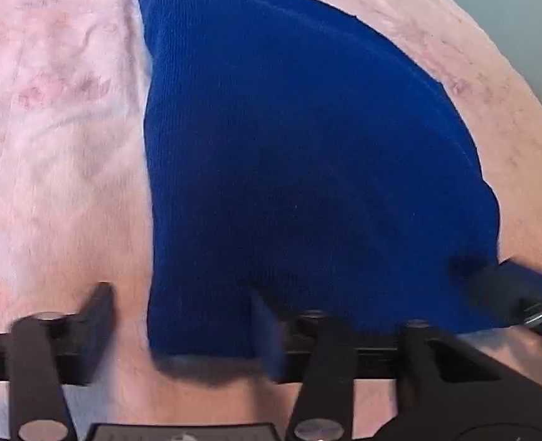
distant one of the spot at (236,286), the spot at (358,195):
the spot at (358,195)
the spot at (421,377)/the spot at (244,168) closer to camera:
the spot at (421,377)
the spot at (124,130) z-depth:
8.3 inches
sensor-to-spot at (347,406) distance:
2.8 inches
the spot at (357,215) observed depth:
7.6 inches
